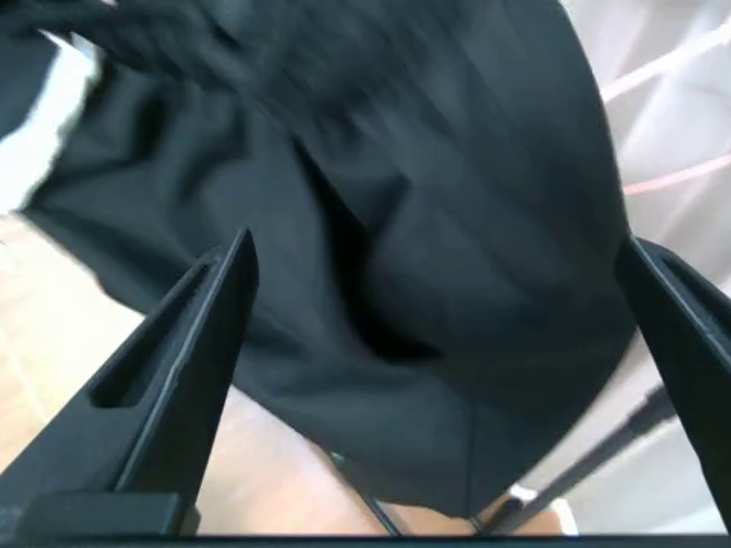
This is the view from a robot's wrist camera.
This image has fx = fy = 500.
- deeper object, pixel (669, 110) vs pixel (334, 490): Pixel (334, 490)
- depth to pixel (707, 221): 59.4 cm
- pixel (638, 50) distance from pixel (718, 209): 22.1 cm
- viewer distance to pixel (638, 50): 55.5 cm
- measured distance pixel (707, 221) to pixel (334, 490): 93.9 cm
